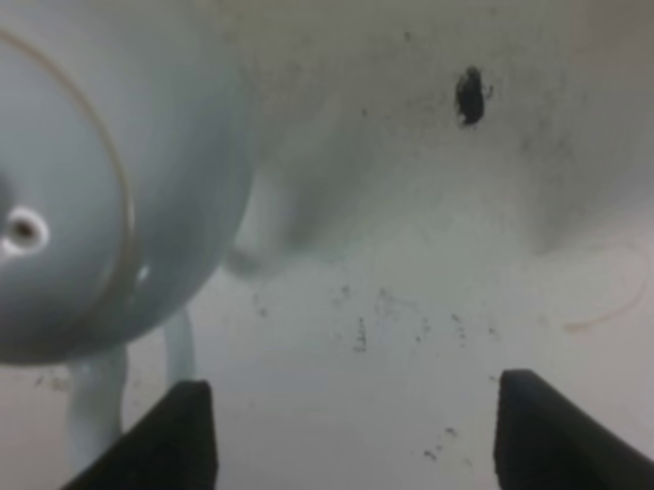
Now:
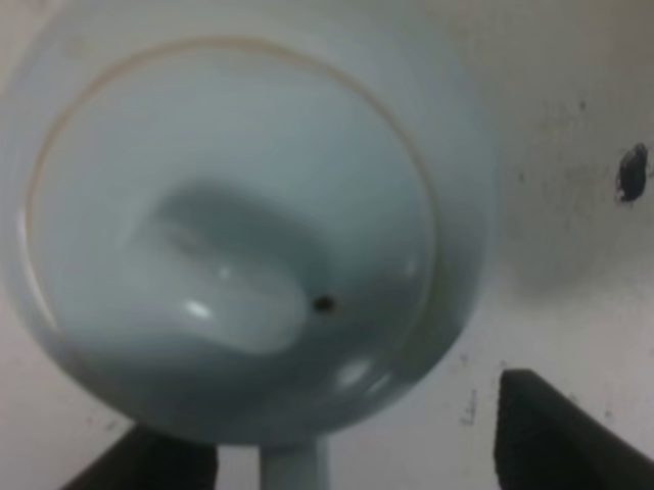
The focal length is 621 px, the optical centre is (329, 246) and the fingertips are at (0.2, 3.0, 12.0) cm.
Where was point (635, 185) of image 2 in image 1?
[474, 107]
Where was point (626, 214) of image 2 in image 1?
[471, 134]
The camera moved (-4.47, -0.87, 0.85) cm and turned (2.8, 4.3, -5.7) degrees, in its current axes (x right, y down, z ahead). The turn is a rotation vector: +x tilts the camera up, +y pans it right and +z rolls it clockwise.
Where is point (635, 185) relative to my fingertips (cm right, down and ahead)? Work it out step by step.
Same point in image 1: (474, 107)
Lens distortion: small
With the camera's turn undone = (474, 107) rotated by (-2.8, -4.3, 5.7) degrees = (436, 153)
Disparity in x = 436 - 635 = -199 px
Pixels from centre = 436 - 329 = 107 px
Depth = (focal length × move right - pixels from centre × move ahead) / disparity = (621 × (-4.47) - 107 × 0.85) / (-199) = (-2775.87 - 90.95) / (-199) = -2866.82 / (-199) = 14.4 cm
Right of the camera = (x - centre x) × depth / focal length = (635 - 329) × 14.4 / 621 = 7.1 cm
Down from the camera = (y - centre y) × depth / focal length = (185 - 246) × 14.4 / 621 = -1.4 cm
Offset = (right, down, depth) - fingertips = (7.1, -1.4, 14.4) - (0.2, 3.0, 12.0) = (6.9, -4.4, 2.4) cm
Between the fingers? no
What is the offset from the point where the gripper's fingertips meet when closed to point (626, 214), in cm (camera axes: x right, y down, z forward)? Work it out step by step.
Same point in image 1: (471, 134)
Lens distortion: small
With the camera's turn undone = (471, 134) rotated by (-2.8, -4.3, 5.7) degrees = (431, 178)
Disparity in x = 431 - 626 = -195 px
Pixels from centre = 431 - 329 = 102 px
Depth = (focal length × move right - pixels from centre × move ahead) / disparity = (621 × (-4.47) - 102 × 0.85) / (-195) = (-2775.87 - 86.7) / (-195) = -2862.57 / (-195) = 14.7 cm
Right of the camera = (x - centre x) × depth / focal length = (626 - 329) × 14.7 / 621 = 7.0 cm
Down from the camera = (y - centre y) × depth / focal length = (214 - 246) × 14.7 / 621 = -0.8 cm
Offset = (right, down, depth) - fingertips = (7.0, -0.8, 14.7) - (0.2, 3.0, 12.0) = (6.8, -3.8, 2.7) cm
Between the fingers? no
